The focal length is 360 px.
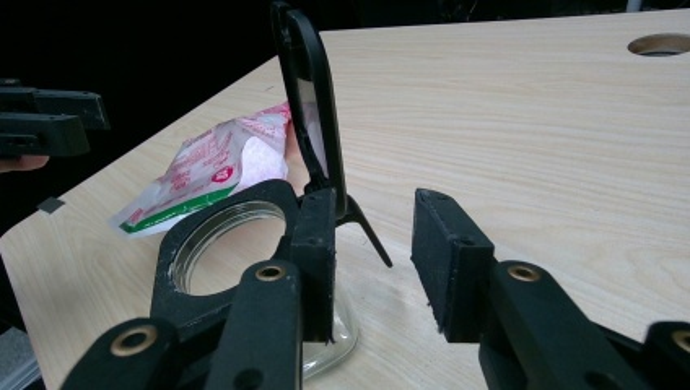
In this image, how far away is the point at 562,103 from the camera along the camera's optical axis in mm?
303

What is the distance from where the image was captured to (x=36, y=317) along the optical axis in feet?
0.97

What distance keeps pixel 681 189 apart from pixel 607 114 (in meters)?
0.09

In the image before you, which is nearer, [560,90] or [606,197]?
[606,197]

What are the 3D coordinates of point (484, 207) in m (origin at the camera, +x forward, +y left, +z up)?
(0.242, -0.096, -0.009)

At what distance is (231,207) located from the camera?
0.611ft

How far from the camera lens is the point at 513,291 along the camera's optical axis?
2.49 inches

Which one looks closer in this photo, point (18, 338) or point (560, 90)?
point (560, 90)

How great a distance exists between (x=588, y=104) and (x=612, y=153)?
0.07 m

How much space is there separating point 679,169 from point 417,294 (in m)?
0.18

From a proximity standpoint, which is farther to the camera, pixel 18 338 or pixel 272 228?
pixel 18 338

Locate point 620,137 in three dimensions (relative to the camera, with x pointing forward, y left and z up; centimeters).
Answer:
(25.3, -20.0, 4.1)

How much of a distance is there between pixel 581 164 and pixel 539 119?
0.218ft

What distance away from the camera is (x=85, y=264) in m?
0.33

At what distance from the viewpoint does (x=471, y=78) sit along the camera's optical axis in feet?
1.25

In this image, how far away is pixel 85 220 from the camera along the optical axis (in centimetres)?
39.6

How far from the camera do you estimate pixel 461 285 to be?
0.08m
